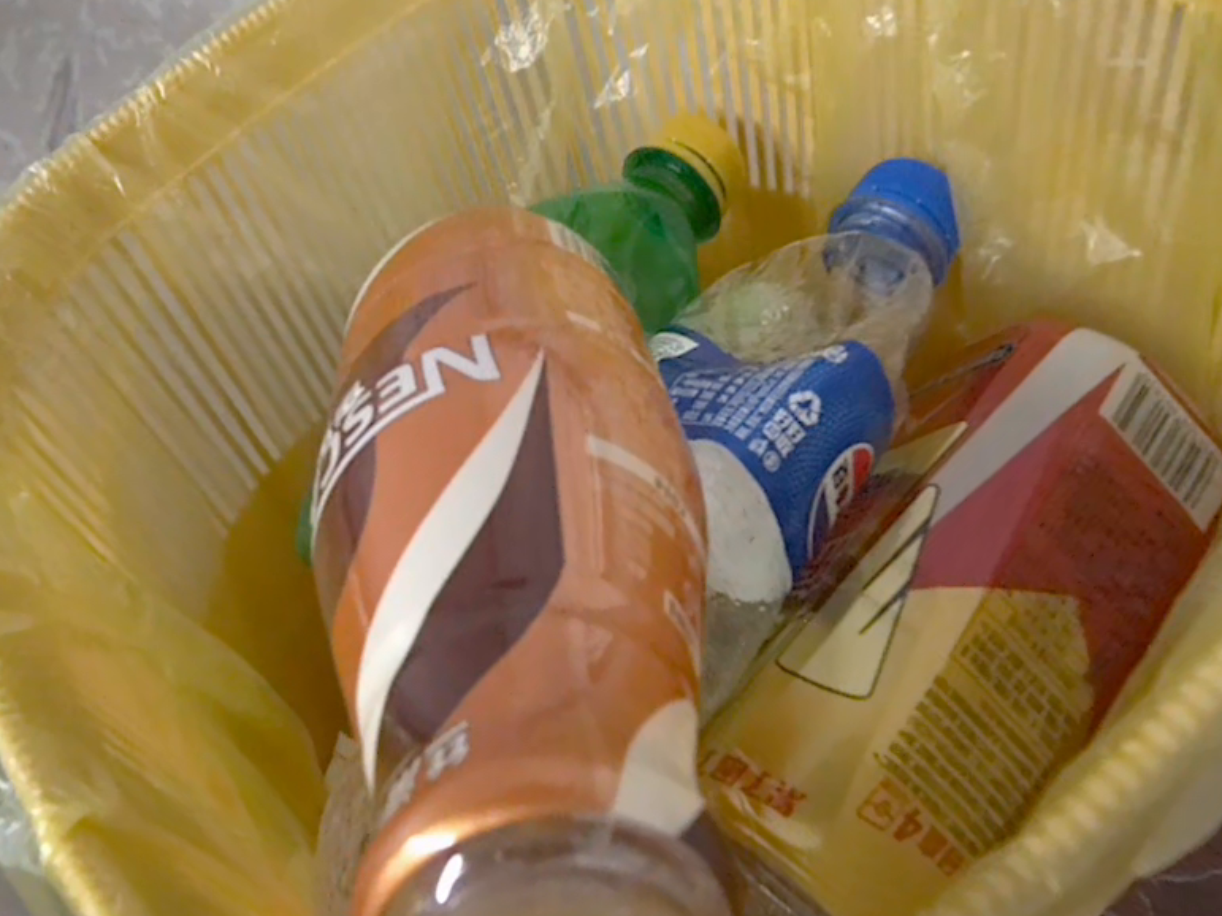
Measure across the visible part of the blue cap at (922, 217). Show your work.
Physical size ≈ 2.8 cm
Edge pixels: (856, 184), (959, 236)
Apparent size = √((959 - 856)² + (236 - 184)²) = 115 px
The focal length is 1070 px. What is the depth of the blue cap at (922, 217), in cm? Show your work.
Distance from the camera = focal length · physical size / apparent size = 1070 · 2.8 / 115 = 26.1 cm
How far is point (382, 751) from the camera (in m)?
0.111
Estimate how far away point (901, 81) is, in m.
0.259
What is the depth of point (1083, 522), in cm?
21.4
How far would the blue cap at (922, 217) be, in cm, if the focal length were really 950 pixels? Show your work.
Distance from the camera = focal length · physical size / apparent size = 950 · 2.8 / 115 = 23.1 cm
